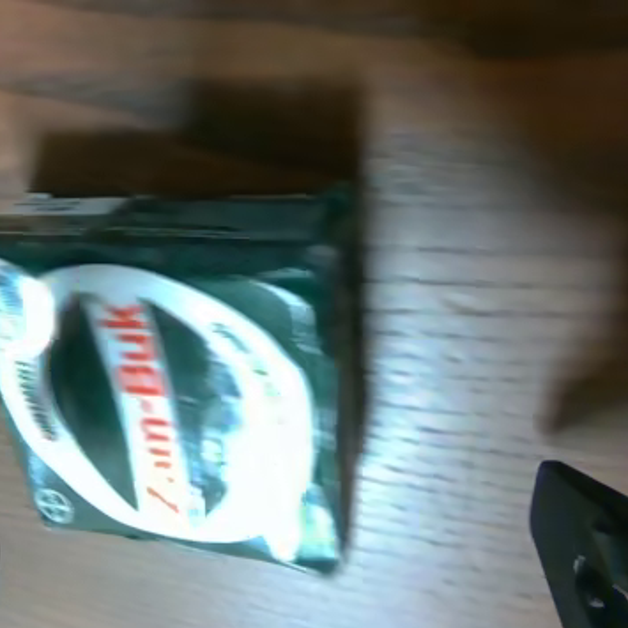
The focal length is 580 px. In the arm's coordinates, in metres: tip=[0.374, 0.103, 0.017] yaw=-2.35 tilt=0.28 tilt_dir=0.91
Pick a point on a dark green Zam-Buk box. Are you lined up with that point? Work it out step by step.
Dark green Zam-Buk box: pixel (161, 308)
Spot straight below the gripper: (247, 514)
Error right in the image ≈ -0.012 m
Error up in the image ≈ 0.038 m
Image right, in the arm's axes = (cos(yaw), sin(yaw)) = (cos(-2.35), sin(-2.35)) = (-0.703, -0.711)
Image up, in the arm's axes = (-sin(yaw), cos(yaw)) = (0.711, -0.703)
Move = error right × image right + error up × image up = -0.012 × (-0.703, -0.711) + 0.038 × (0.711, -0.703) = (0.035, -0.018) m
Target = tip + move = (0.374, 0.103) + (0.035, -0.018) = (0.409, 0.085) m
Distance to move = √(0.035² + (-0.018)²) = 0.039 m
Lined up (within 0.02 m)? 0.039 ≥ 0.02, so no
